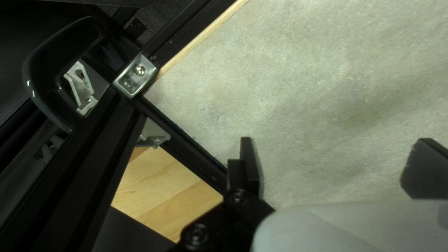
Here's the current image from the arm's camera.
Q: Distance of the metal bracket @ x=137, y=74 from the lens?
A: 230 mm.
Q: From end to end, how long is the metal bracket @ x=137, y=74?
A: 34 mm.
